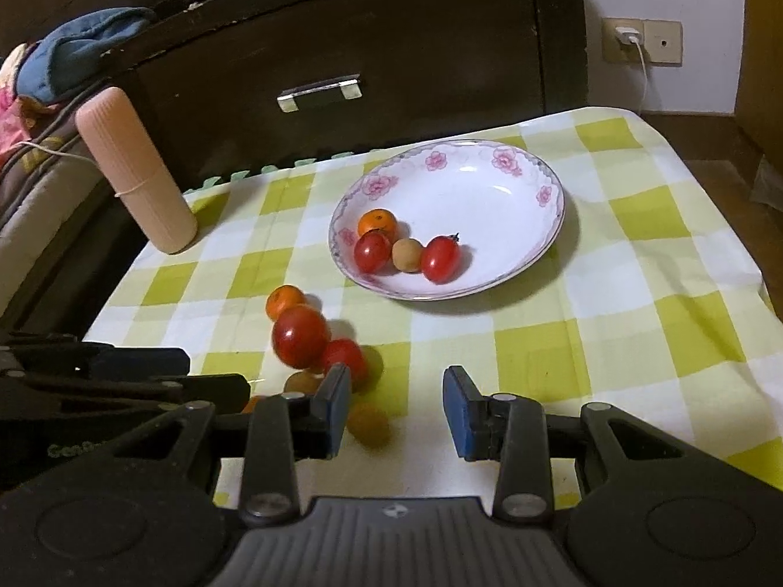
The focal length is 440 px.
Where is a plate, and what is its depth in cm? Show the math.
Position in the image: (490, 191)
Edges: (328, 233), (564, 207)
Size in pixels = √((564 − 328)² + (233 − 207)²) = 237 px
True size ≈ 18.0 cm
Depth = focal length × true size / size in pixels = 440 × 18.0 / 237 = 33.4 cm
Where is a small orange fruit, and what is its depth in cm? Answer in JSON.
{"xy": [286, 297], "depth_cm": 31.3}
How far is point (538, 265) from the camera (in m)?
0.304
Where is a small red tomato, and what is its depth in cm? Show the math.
Position in the image: (442, 255)
Edges: (440, 236), (440, 282)
Size in pixels = 282 − 236 = 46 px
True size ≈ 3.2 cm
Depth = focal length × true size / size in pixels = 440 × 3.2 / 46 = 30.6 cm
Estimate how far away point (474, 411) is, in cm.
10.2
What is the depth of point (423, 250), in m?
0.313
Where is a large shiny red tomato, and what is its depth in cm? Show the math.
Position in the image: (302, 332)
Edges: (287, 364), (312, 307)
Size in pixels = √((312 − 287)² + (364 − 307)²) = 62 px
True size ≈ 4.1 cm
Depth = focal length × true size / size in pixels = 440 × 4.1 / 62 = 29.1 cm
